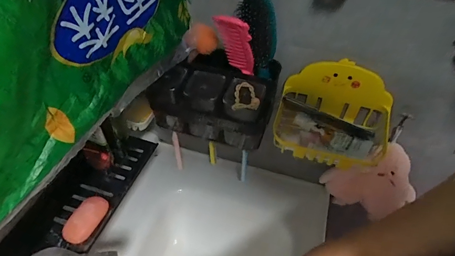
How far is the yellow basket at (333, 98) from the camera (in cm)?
52.6
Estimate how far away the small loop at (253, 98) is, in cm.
47.6
